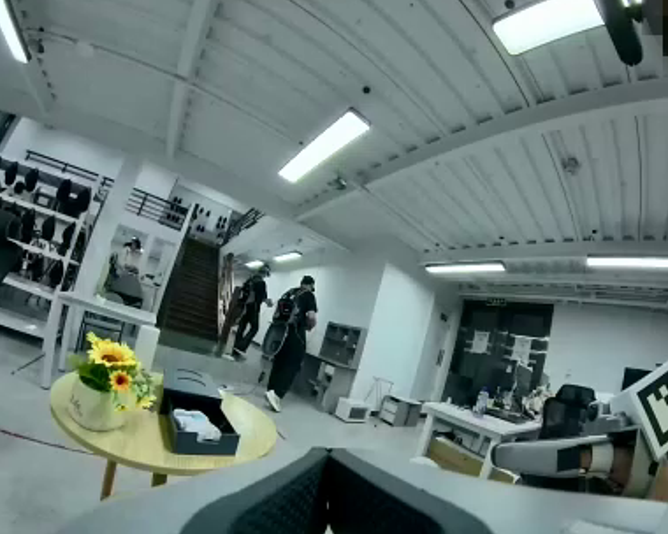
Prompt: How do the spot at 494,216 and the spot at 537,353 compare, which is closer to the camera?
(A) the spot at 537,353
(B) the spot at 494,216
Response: B

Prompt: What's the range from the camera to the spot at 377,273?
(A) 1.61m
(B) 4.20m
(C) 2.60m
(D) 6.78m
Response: B

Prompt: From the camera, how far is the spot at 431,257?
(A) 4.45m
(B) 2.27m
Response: A

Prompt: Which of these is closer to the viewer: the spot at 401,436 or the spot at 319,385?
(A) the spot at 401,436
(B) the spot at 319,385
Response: A

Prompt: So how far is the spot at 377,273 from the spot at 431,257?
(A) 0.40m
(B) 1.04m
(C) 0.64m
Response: B

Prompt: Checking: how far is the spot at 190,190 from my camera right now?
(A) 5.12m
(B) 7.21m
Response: A

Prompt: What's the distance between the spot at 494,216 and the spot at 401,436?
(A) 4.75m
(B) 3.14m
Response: B

